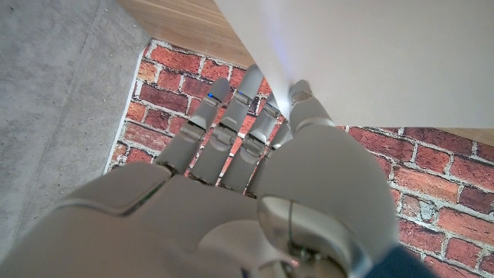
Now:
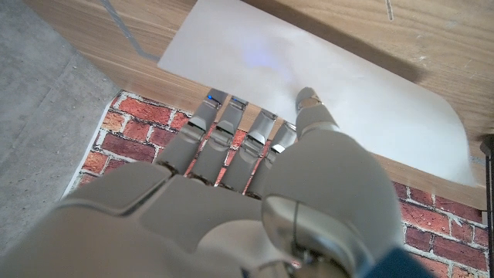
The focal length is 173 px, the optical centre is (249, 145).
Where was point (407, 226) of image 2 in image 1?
[465, 185]
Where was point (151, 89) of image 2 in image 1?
[180, 33]
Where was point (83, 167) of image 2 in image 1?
[127, 116]
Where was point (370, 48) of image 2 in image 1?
out of view
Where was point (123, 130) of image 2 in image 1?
[156, 80]
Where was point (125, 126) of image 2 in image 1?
[158, 76]
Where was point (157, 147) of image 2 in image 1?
[190, 96]
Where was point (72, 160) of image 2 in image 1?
[117, 109]
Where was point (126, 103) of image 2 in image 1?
[157, 52]
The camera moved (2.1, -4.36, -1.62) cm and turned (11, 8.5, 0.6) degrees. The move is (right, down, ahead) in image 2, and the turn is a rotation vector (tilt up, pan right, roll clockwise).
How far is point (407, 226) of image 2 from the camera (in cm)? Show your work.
In image 1: (465, 185)
Lens distortion: small, but non-square pixels can throw off triangulation
Depth by eye ≈ 56.3 cm
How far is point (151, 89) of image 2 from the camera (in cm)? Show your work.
In image 1: (180, 33)
Lens distortion: small, but non-square pixels can throw off triangulation
Depth by eye ≈ 53.7 cm
